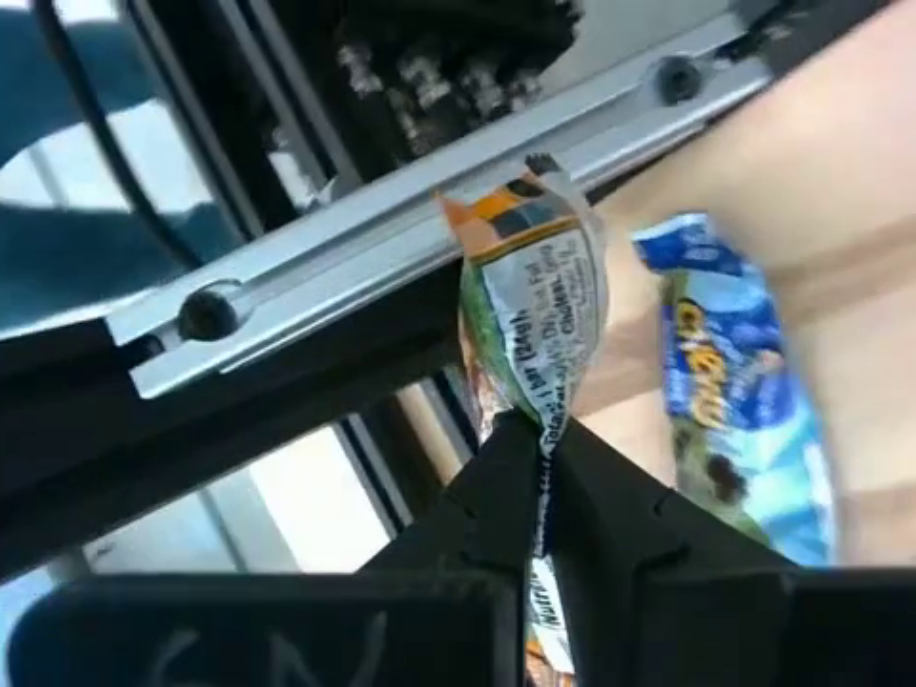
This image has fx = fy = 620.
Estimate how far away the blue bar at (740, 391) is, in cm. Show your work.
Physical size ≈ 3.3 cm
Edges: (664, 405), (799, 381)
Size in the image = √((799 − 664)² + (405 − 381)²) = 137 px
Distance from the camera = focal length × physical size / size in the image = 620 × 3.3 / 137 = 14.9 cm
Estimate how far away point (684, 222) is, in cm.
15.2
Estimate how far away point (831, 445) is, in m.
0.151
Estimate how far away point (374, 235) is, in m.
0.137
